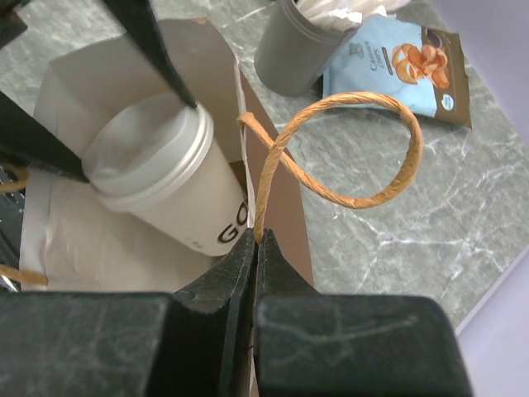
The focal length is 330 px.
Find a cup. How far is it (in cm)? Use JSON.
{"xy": [154, 165], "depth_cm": 18.5}
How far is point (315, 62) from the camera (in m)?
0.42
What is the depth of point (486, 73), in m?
0.62
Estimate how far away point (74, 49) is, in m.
0.43
